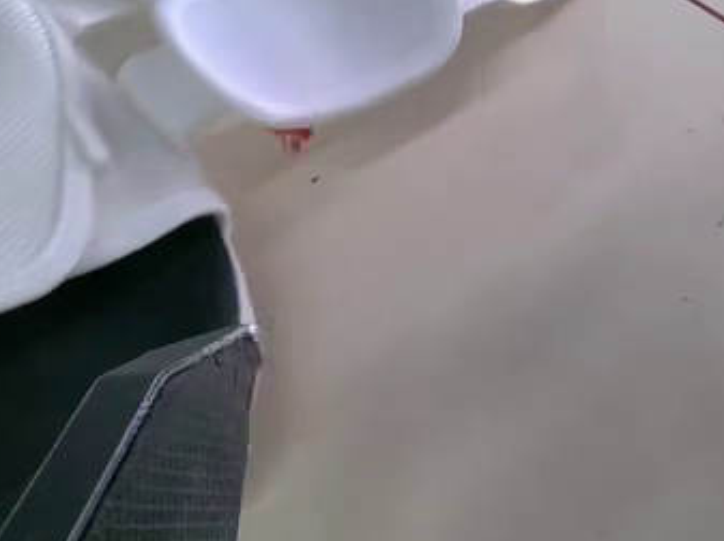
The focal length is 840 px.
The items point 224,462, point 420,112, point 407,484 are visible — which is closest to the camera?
point 224,462

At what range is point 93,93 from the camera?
0.677 ft

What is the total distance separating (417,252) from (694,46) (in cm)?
10.5

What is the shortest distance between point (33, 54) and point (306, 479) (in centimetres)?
10.9

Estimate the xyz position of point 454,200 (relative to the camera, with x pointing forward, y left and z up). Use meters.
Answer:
(0.212, -0.024, 0.018)

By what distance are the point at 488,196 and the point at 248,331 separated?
11.9 cm

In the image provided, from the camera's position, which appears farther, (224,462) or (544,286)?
(544,286)

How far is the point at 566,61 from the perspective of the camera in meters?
0.234

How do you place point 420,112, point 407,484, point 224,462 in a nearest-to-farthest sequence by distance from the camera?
1. point 224,462
2. point 407,484
3. point 420,112

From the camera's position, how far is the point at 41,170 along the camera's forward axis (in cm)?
18.5

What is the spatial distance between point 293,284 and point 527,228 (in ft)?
0.191

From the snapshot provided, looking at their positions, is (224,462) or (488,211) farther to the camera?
(488,211)

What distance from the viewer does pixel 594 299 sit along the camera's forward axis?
7.43 inches

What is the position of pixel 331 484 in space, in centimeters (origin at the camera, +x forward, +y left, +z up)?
(17.4, 0.6, -4.4)

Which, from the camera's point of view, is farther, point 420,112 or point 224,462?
point 420,112

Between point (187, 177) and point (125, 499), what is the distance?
5.82 inches

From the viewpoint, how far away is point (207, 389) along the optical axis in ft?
0.288

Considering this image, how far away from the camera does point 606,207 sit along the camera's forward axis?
204 millimetres

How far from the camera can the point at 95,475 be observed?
0.068 meters

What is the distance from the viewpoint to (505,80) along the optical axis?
9.18 inches

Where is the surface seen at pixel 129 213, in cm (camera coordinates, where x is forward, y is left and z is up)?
(19.8, 5.2, 1.3)

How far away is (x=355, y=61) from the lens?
205 mm

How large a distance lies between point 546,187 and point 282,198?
0.067 metres
